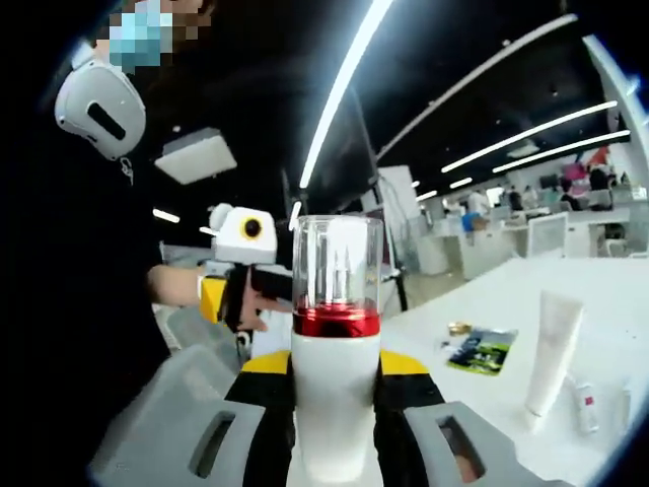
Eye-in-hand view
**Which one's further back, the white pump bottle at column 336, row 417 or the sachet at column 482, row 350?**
The sachet.

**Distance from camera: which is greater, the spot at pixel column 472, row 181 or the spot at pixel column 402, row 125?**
The spot at pixel column 472, row 181.

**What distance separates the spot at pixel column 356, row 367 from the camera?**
Roughly 0.08 m.

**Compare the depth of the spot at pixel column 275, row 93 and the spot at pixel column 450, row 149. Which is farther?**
The spot at pixel column 450, row 149.

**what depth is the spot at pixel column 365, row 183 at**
Roughly 0.63 m.

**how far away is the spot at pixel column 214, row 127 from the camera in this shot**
Roughly 2.05 m.

